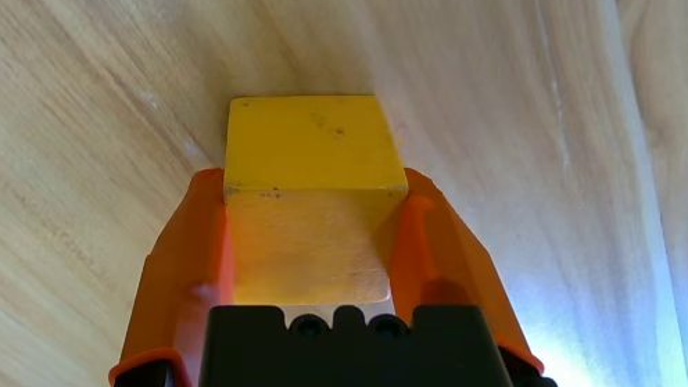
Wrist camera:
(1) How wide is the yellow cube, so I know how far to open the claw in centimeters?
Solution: approximately 3.9 cm
